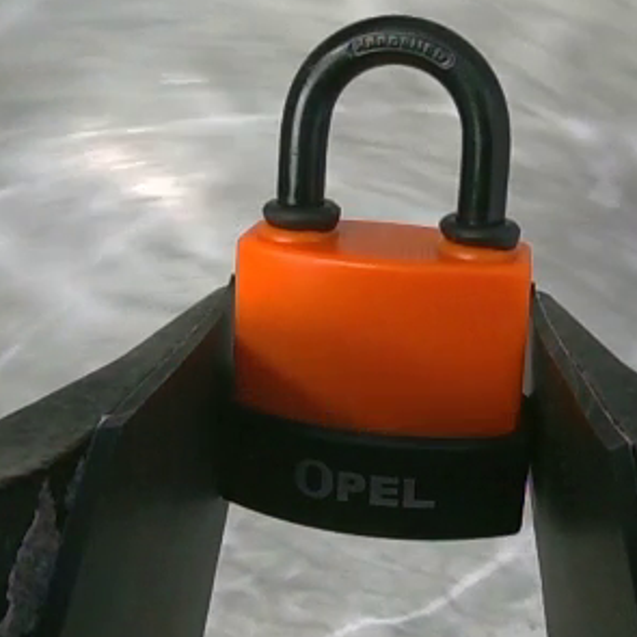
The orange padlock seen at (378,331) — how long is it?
7.1 cm
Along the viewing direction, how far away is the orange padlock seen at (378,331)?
11.8 cm
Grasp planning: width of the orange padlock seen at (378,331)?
4.1 cm
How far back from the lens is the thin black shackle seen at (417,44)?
11.5 cm
